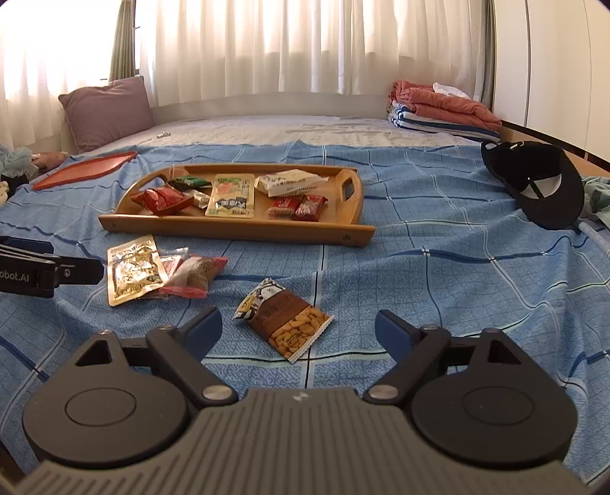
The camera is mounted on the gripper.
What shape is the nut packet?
The nut packet is roughly rectangular.
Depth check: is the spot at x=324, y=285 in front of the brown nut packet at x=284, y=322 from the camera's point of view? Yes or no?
No.
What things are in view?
There are snack packets, a wooden tray, a red tray-like object, a black cap, a pillow, folded bedding, curtains and a gripper on or around a bed.
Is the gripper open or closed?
It is open.
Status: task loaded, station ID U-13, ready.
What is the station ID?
U-13
